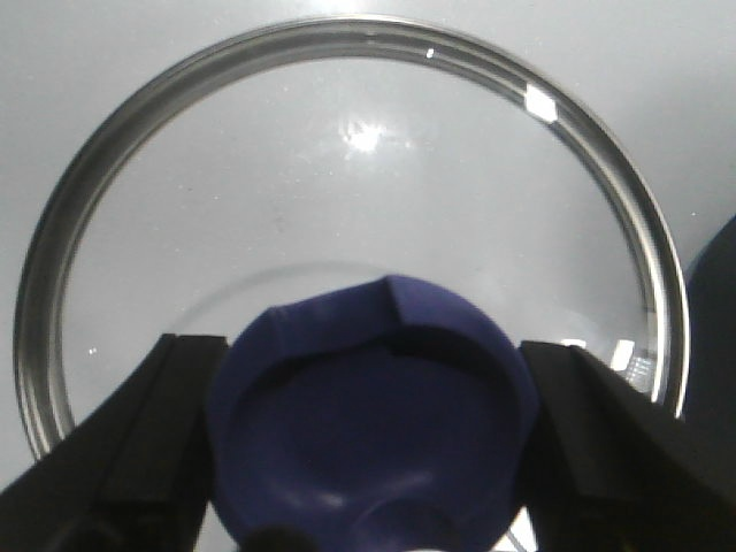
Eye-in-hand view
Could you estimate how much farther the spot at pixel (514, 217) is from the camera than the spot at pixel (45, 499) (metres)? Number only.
0.173
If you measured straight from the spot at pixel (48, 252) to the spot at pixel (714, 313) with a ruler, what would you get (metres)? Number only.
0.242
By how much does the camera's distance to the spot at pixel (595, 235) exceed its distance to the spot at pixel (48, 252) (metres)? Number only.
0.076
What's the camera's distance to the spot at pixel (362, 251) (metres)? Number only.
0.233
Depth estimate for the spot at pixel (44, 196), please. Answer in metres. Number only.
0.223
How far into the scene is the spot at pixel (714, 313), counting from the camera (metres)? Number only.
0.228
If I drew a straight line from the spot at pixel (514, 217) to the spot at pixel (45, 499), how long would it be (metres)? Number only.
0.205
